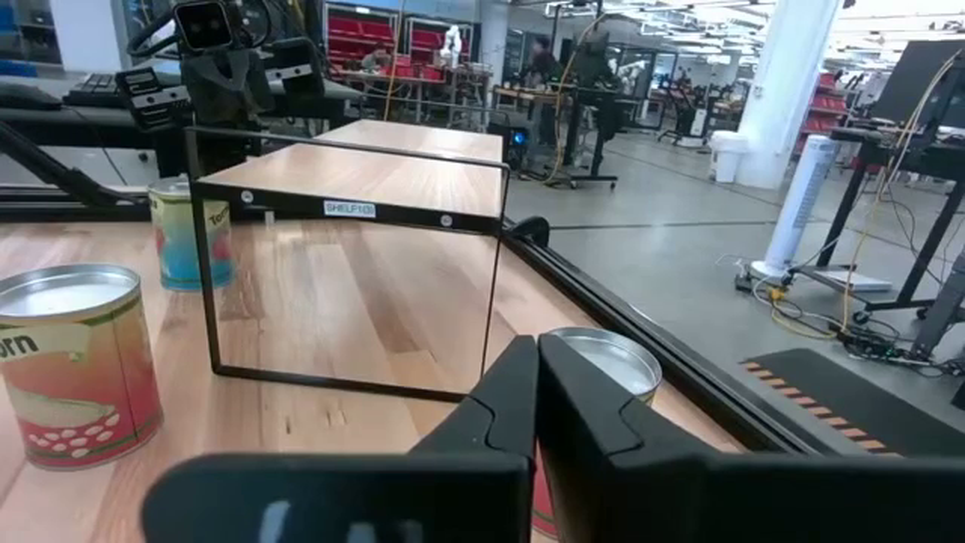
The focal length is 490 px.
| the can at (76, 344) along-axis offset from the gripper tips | 13.1 centimeters |
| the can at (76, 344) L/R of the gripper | Left |
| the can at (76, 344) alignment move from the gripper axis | 22.9 centimeters to the left, then 6.9 centimeters down |
